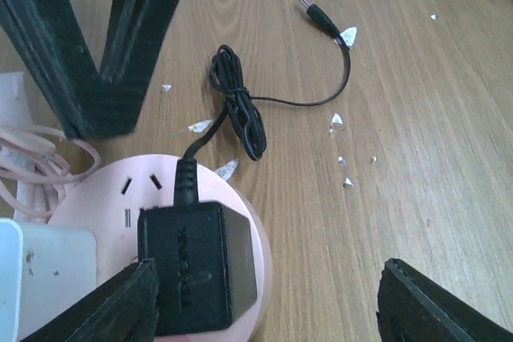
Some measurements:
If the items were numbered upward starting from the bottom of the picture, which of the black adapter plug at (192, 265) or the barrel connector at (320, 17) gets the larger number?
the barrel connector
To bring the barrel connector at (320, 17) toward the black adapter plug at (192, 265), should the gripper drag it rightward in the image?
no
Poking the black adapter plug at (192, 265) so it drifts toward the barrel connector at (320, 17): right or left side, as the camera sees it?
left
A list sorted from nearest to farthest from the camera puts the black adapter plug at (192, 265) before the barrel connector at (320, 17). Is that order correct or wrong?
correct
